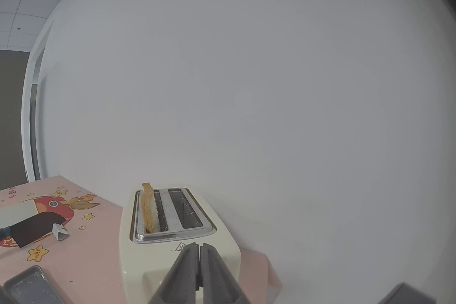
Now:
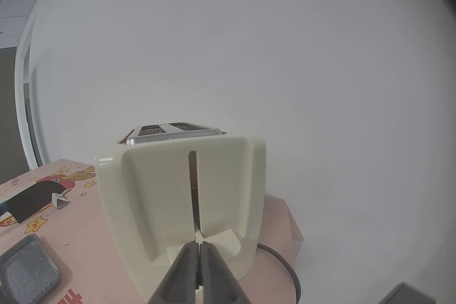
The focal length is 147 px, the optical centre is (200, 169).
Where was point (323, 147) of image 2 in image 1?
[305, 214]
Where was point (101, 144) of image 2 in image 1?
[102, 176]
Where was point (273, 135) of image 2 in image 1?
[260, 202]
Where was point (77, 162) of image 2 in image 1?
[75, 184]
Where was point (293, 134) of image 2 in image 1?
[279, 202]
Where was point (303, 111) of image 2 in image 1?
[290, 184]
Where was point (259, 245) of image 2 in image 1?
hidden
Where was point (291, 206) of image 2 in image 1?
[271, 259]
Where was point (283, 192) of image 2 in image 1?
[265, 248]
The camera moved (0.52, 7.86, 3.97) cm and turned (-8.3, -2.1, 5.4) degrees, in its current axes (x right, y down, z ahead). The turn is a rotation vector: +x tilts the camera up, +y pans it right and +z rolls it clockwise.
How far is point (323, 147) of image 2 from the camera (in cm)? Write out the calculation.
Same point in image 1: (305, 214)
Lens distortion: too large to triangulate
Depth ≈ 22.9 cm
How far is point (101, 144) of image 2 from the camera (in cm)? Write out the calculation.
Same point in image 1: (102, 176)
Lens distortion: too large to triangulate
Depth ≈ 45.4 cm
